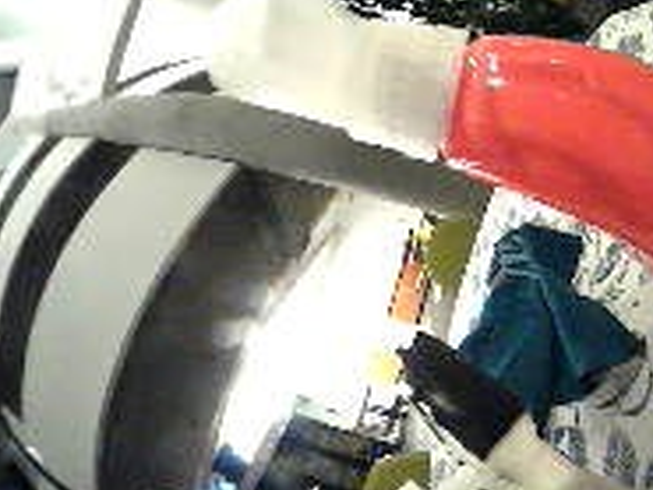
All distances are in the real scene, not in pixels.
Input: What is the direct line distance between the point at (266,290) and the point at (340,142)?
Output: 1.98 m
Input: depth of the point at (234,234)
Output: 2.29 m
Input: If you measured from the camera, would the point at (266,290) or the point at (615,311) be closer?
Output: The point at (615,311)
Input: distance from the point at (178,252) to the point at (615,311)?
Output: 2.05 m
